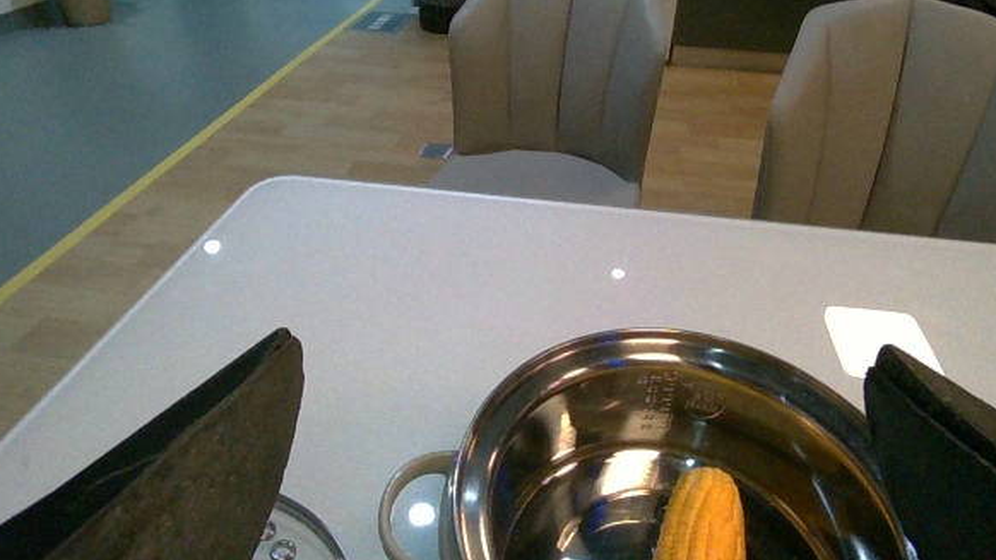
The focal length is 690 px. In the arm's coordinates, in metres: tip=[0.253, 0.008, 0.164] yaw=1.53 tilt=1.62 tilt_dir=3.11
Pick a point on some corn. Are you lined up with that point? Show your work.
Corn: pixel (699, 542)
Going straight down, the gripper lands: below the picture
Offset right in the picture ≈ 0.075 m
Offset up in the picture ≈ 0.118 m
Picture right, in the arm's axes = (cos(yaw), sin(yaw)) = (cos(1.53), sin(1.53)) = (0.041, 0.999)
Picture up, in the arm's axes = (-sin(yaw), cos(yaw)) = (-0.999, 0.041)
Move = offset right × picture right + offset up × picture up = 0.075 × (0.041, 0.999) + 0.118 × (-0.999, 0.041) = (-0.115, 0.080) m
Target = tip + move = (0.253, 0.008) + (-0.115, 0.080) = (0.138, 0.088) m
Length of the move = √((-0.115)² + 0.080²) = 0.140 m
Lined up (within 0.02 m)? 0.140 ≥ 0.02, so no
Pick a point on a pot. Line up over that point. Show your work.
Pot: pixel (538, 427)
Going straight down, the gripper lands: below the picture
Offset right in the picture ≈ 0.008 m
Offset up in the picture ≈ 0.215 m
Picture right, in the arm's axes = (cos(yaw), sin(yaw)) = (cos(1.53), sin(1.53)) = (0.041, 0.999)
Picture up, in the arm's axes = (-sin(yaw), cos(yaw)) = (-0.999, 0.041)
Move = offset right × picture right + offset up × picture up = 0.008 × (0.041, 0.999) + 0.215 × (-0.999, 0.041) = (-0.214, 0.017) m
Target = tip + move = (0.253, 0.008) + (-0.214, 0.017) = (0.039, 0.025) m
Length of the move = √((-0.214)² + 0.017²) = 0.215 m
Lined up already (within 0.02 m)? 0.215 ≥ 0.02, so no
